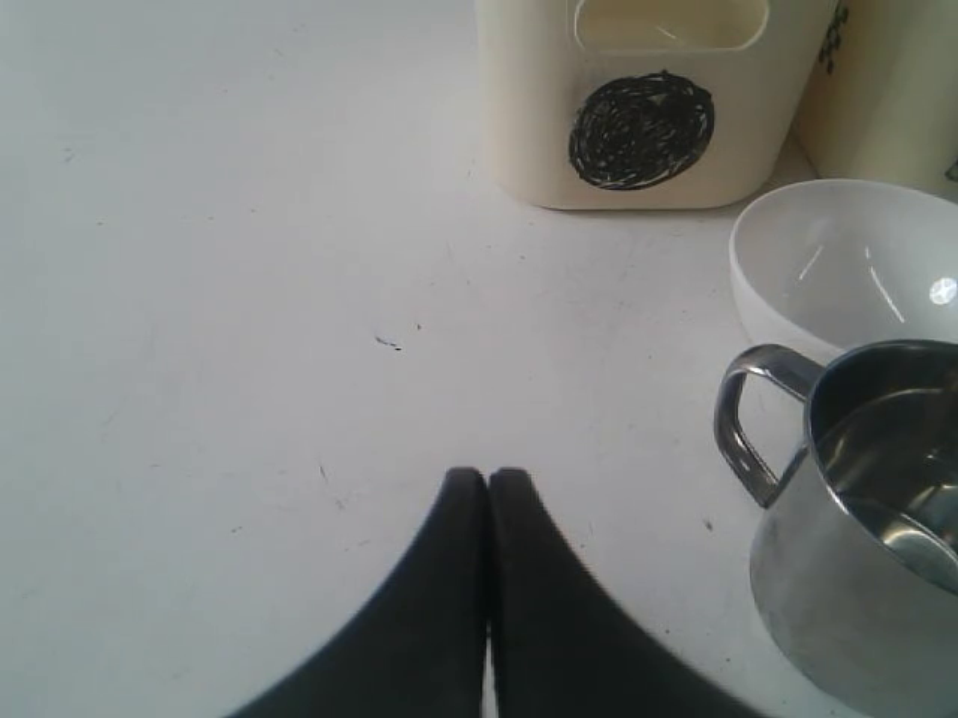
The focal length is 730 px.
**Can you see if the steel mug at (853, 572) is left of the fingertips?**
No.

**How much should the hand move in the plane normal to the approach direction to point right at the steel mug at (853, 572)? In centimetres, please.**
Right 8.6 cm, then down 4.4 cm.

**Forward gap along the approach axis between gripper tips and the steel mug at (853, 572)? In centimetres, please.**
4.2 cm.

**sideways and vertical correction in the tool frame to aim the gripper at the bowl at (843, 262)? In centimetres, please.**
Right 16.9 cm, then down 2.2 cm.

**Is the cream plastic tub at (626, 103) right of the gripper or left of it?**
Right.

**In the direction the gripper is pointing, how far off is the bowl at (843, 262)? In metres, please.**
0.234 m.

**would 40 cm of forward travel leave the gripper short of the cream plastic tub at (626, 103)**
No.

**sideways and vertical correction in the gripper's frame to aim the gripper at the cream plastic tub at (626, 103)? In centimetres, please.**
Right 6.6 cm, then up 4.8 cm.

